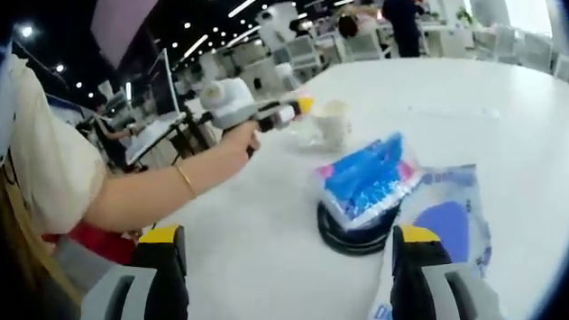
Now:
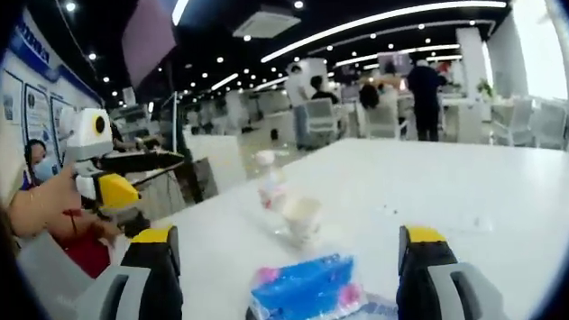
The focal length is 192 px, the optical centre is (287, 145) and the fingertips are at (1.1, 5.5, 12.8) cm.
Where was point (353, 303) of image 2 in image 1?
[412, 178]
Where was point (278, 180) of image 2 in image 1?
[297, 93]
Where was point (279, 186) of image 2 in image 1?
[303, 95]
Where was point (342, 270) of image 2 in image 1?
[393, 148]
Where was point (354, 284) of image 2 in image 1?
[405, 161]
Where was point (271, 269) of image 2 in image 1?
[326, 167]
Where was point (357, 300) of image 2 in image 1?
[414, 175]
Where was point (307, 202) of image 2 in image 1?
[335, 104]
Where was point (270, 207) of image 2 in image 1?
[299, 118]
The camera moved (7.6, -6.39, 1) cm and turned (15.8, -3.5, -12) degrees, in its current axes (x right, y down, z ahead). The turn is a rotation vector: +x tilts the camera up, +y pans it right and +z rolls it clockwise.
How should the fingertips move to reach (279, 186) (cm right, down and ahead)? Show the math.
Same point in image 1: (303, 95)
Lens distortion: small
Corrected for the turn = (303, 95) rotated by (-15.8, 3.5, 12) degrees = (319, 154)
Disparity in x = 319 - 279 = 40 px
Pixels from centre = 319 - 287 = 32 px
Depth = (focal length * move right - pixels from centre * move ahead) / disparity = (192 * 7.6 - 32 * 1) / 40 = (1459.2 - 32) / 40 = 1427.2 / 40 = 35.7 cm
Right of the camera ≈ -1.4 cm
Down from the camera ≈ 7.8 cm
From the fingertips = (right, down, depth) - fingertips = (-1.4, 7.8, 35.7) - (1.1, 5.5, 12.8) = (-2.5, 2.3, 22.9) cm
Would closing now pinch that exact spot? no
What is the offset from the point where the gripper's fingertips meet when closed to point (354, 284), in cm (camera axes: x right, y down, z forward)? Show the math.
Same point in image 1: (405, 161)
Lens distortion: significant, but it mostly cancels in the depth
Corrected for the turn = (405, 161) rotated by (-15.8, 3.5, 12) degrees = (420, 248)
Disparity in x = 420 - 354 = 66 px
Pixels from centre = 420 - 287 = 133 px
Depth = (focal length * move right - pixels from centre * move ahead) / disparity = (192 * 7.6 - 133 * 1) / 66 = (1459.2 - 133) / 66 = 1326.2 / 66 = 20.1 cm
Right of the camera ≈ 9.4 cm
Down from the camera ≈ 19.3 cm
From the fingertips = (right, down, depth) - fingertips = (9.4, 19.3, 20.1) - (1.1, 5.5, 12.8) = (8.3, 13.8, 7.3) cm
Would closing now pinch that exact spot? no
